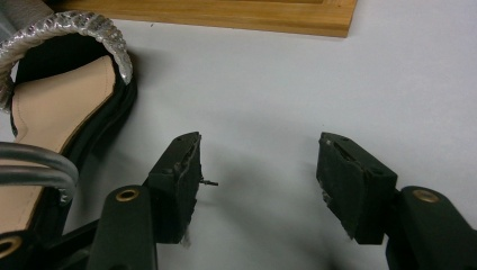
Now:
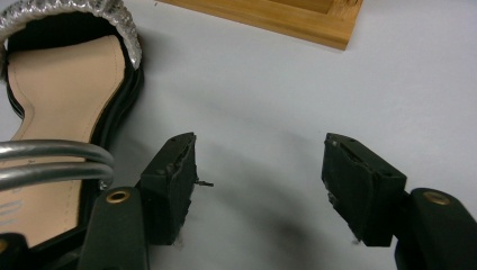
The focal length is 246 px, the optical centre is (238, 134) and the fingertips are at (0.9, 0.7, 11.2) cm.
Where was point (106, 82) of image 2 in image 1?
[94, 98]
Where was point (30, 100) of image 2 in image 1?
[27, 124]
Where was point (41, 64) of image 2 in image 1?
[41, 91]
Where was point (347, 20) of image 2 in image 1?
[344, 6]
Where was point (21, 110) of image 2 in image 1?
[16, 134]
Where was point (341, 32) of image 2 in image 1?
[339, 17]
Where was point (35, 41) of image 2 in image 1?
[39, 70]
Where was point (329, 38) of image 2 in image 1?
[326, 27]
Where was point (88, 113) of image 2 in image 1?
[69, 127]
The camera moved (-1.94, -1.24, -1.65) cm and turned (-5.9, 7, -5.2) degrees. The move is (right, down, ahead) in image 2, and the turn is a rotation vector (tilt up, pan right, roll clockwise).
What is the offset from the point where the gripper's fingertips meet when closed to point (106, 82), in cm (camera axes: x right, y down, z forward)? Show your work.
Same point in image 1: (94, 98)
Lens distortion: small
Without the rotation = (94, 98) rotated by (5.9, -7, 5.2) degrees = (52, 51)
Shift in x = 52 − 106 = -54 px
Pixels from centre = 52 − 238 = -186 px
Depth = (focal length × move right − pixels from centre × move ahead) ÷ shift = (246 × (-1.94) − (-186) × (-1.65)) ÷ (-54) = (-477.24 − 306.9) ÷ (-54) = -784.14 ÷ (-54) = 14.5 cm
Right of the camera = (x − centre x) × depth ÷ focal length = (106 − 238) × 14.5 ÷ 246 = -7.8 cm
Down from the camera = (y − centre y) × depth ÷ focal length = (82 − 134) × 14.5 ÷ 246 = -3.1 cm
Offset = (right, down, depth) − fingertips = (-7.8, -3.1, 14.5) − (0.9, 0.7, 11.2) = (-8.7, -3.8, 3.3) cm
If I closed now, would that point be between the fingertips? no
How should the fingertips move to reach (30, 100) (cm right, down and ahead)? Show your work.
Same point in image 1: (27, 124)
Lens distortion: small
Without the rotation = (27, 124) rotated by (5.9, -7, 5.2) degrees = (-32, 72)
Shift in x = -32 − 30 = -62 px
Pixels from centre = -32 − 238 = -270 px
Depth = (focal length × move right − pixels from centre × move ahead) ÷ shift = (246 × (-1.94) − (-270) × (-1.65)) ÷ (-62) = (-477.24 − 445.5) ÷ (-62) = -922.74 ÷ (-62) = 14.9 cm
Right of the camera = (x − centre x) × depth ÷ focal length = (30 − 238) × 14.9 ÷ 246 = -12.6 cm
Down from the camera = (y − centre y) × depth ÷ focal length = (100 − 134) × 14.9 ÷ 246 = -2.1 cm
Offset = (right, down, depth) − fingertips = (-12.6, -2.1, 14.9) − (0.9, 0.7, 11.2) = (-13.5, -2.8, 3.7) cm
If I closed now, would that point be between the fingertips? no
